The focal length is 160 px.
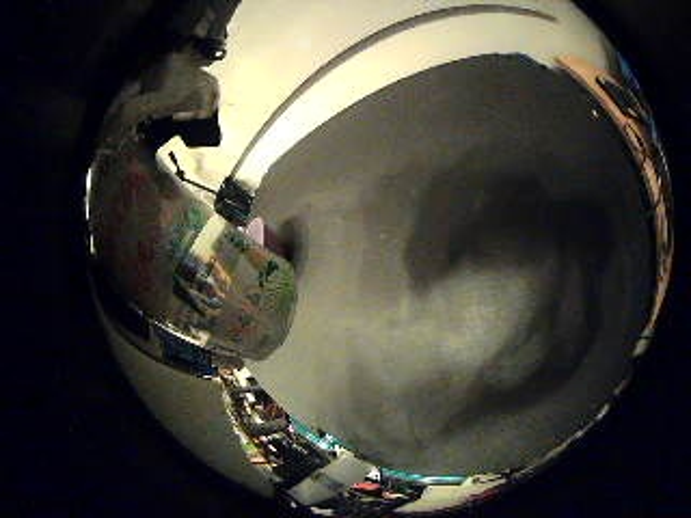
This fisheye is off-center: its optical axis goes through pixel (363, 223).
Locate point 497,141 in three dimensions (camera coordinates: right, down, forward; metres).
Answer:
(0.171, -0.115, 0.185)

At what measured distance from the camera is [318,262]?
0.285 m

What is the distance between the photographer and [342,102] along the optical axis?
0.461 metres

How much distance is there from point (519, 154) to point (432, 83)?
0.913 ft

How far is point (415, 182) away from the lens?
0.769ft

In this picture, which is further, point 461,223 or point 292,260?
point 292,260

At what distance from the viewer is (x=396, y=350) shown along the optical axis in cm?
16.8

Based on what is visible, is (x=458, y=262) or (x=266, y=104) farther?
(x=266, y=104)

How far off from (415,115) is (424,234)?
24.2 centimetres

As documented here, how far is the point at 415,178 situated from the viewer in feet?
0.777

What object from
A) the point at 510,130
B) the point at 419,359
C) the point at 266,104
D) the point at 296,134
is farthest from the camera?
the point at 296,134

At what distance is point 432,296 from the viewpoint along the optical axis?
6.77 inches

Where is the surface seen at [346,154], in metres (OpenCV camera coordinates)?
(-0.074, -0.154, 0.354)

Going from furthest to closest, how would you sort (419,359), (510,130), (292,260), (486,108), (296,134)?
(296,134) → (292,260) → (486,108) → (510,130) → (419,359)

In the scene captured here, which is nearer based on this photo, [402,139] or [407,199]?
[407,199]

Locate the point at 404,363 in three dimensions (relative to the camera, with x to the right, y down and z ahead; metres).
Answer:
(0.032, 0.175, 0.156)

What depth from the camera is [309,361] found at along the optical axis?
22.1 cm

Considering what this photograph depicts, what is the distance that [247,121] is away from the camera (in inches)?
18.29

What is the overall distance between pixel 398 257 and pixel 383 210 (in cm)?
7.7

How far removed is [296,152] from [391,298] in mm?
605

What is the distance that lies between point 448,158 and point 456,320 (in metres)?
0.213

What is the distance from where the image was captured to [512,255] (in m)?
0.141

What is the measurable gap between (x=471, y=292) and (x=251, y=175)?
3.580ft
